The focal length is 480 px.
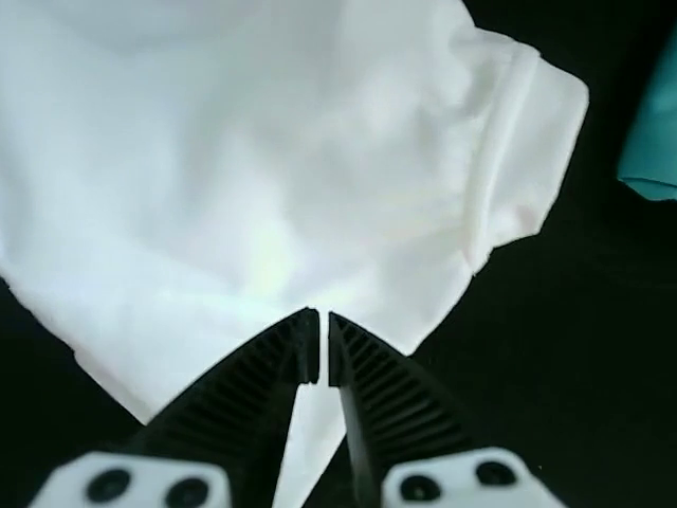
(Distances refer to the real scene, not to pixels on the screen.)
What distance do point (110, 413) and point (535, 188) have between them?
0.653 ft

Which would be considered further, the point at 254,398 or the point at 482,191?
the point at 482,191

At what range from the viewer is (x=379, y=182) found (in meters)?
0.19

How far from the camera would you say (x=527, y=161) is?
0.623ft

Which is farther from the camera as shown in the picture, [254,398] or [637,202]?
[637,202]

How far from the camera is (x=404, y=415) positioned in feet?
0.30

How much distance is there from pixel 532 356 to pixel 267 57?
0.16m

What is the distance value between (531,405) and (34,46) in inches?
9.63

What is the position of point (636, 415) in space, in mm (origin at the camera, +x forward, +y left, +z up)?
(218, -137, -76)

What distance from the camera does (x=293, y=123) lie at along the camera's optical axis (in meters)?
0.18

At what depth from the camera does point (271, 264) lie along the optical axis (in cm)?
19.3

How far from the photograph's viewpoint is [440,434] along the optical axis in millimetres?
87

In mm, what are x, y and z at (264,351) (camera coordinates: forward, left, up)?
(112, 16, -25)

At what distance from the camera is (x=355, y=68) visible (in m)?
0.18

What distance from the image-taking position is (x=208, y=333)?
0.20 m

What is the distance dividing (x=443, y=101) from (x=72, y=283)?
0.16 m

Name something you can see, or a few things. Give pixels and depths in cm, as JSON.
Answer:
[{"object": "sleeve", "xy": [508, 148], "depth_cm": 18.9}]

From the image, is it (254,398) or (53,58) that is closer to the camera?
(254,398)
